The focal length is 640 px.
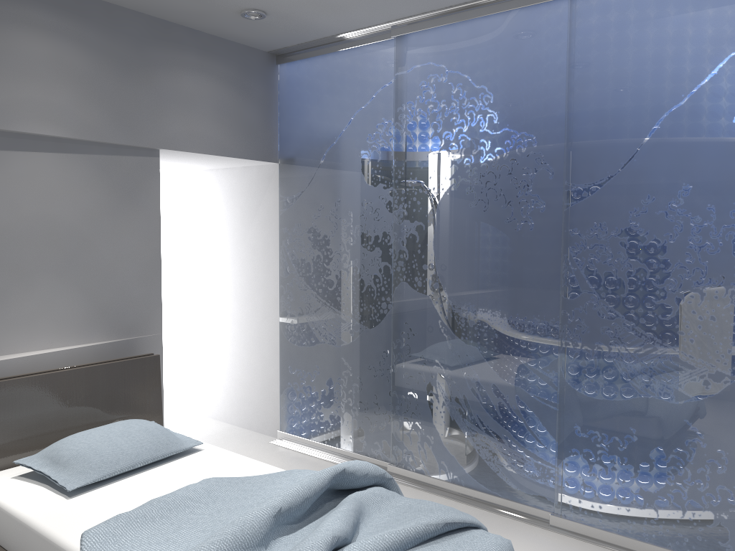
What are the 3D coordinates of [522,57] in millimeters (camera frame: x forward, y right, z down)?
(3281, 801, -1123)

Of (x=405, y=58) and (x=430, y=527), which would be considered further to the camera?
(x=405, y=58)

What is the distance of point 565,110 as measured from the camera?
3133mm

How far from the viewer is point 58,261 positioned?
3.34 m

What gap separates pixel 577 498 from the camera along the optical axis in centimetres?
319

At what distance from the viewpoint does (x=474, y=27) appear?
3.44m

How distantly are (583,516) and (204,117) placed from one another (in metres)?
3.14

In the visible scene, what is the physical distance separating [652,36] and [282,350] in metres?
3.01

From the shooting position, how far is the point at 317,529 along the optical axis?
204cm

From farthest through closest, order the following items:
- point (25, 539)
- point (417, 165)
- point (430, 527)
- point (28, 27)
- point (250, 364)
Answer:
point (250, 364)
point (417, 165)
point (28, 27)
point (25, 539)
point (430, 527)

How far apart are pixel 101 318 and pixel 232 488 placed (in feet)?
4.73

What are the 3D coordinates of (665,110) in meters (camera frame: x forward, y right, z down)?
(2.85, 1.33, -0.74)

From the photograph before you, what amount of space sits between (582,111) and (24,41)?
2.73 meters

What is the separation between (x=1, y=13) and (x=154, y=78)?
85 centimetres

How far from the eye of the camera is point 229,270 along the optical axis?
4.92m

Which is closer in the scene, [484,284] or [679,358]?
[679,358]

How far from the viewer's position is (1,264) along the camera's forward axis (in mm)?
3120

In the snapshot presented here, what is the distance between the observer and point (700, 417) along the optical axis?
111 inches

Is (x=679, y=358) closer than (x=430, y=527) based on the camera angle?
No

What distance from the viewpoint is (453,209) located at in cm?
359

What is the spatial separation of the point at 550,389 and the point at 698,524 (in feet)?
2.84

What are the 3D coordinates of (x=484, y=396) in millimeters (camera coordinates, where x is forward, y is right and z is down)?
(3522, 649, 669)

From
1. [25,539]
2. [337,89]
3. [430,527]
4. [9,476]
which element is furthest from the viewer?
[337,89]
